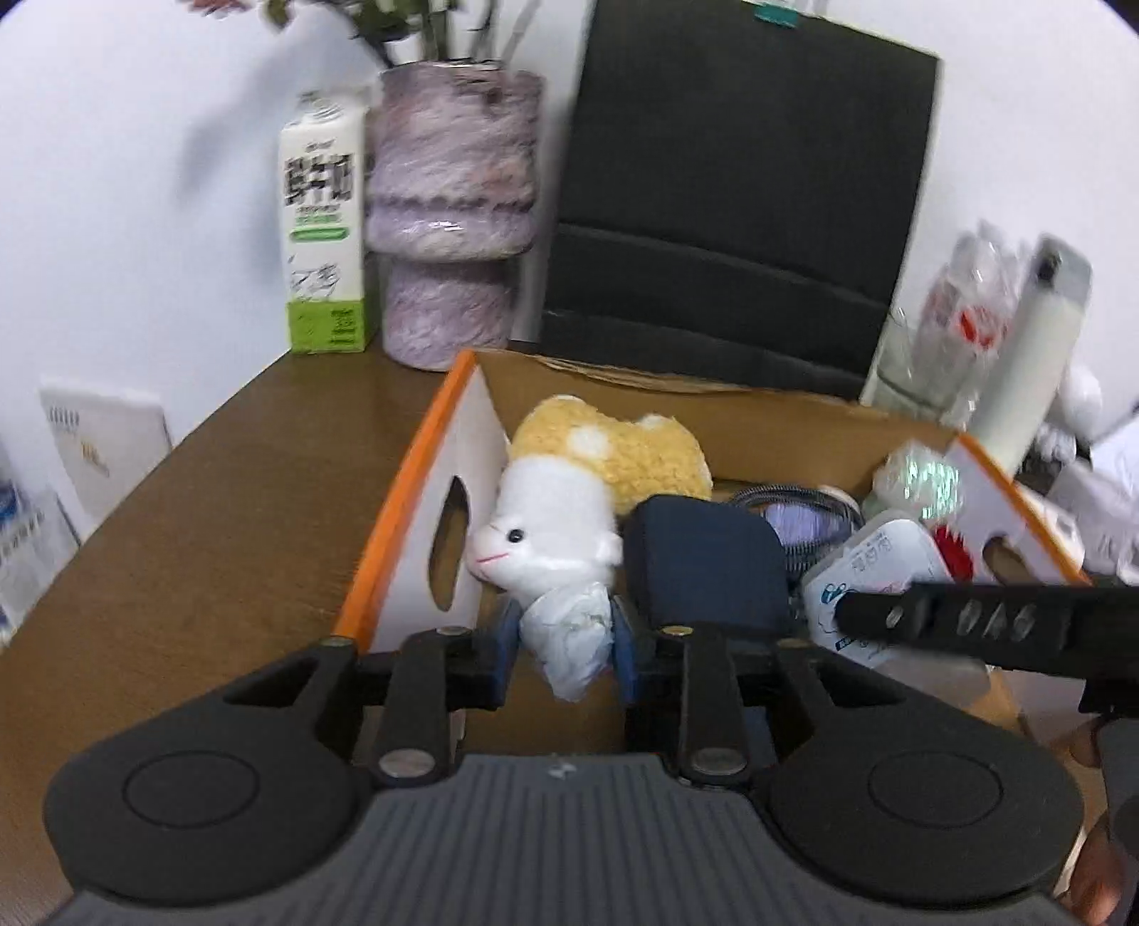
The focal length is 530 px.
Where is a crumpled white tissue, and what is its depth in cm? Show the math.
Position in the image: (570, 631)
Endpoints: (538, 660), (611, 619)
Apparent span = sqrt((611 - 538)^2 + (660 - 619)^2) = 84 px
True span: about 2.1 cm
Distance = focal length * true span / apparent span = 530 * 2.1 / 84 = 13.2 cm
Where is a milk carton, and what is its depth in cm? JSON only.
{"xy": [324, 229], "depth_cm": 36.5}
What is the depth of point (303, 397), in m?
0.367
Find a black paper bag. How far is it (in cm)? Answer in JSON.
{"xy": [734, 179], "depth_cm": 30.8}
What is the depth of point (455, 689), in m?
0.090
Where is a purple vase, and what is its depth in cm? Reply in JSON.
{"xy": [449, 214], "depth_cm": 33.2}
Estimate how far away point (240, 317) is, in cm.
52.6
